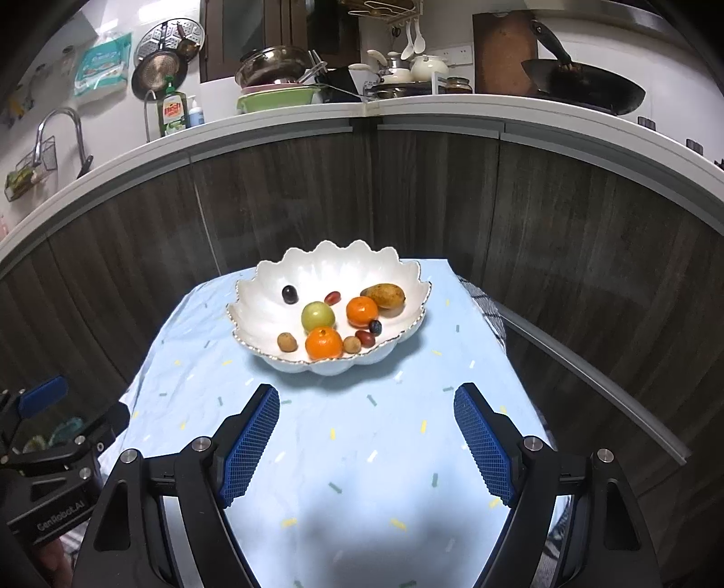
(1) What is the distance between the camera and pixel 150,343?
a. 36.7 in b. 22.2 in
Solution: b
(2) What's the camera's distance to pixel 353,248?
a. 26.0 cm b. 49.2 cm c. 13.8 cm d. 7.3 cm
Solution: b
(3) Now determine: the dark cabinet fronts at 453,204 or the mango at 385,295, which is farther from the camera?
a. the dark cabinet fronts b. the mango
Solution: a
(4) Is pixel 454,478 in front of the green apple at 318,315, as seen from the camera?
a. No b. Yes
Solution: b
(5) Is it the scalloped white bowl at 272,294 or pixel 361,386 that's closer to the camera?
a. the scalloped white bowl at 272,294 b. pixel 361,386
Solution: b
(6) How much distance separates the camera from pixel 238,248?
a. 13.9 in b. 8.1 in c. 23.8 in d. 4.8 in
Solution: c
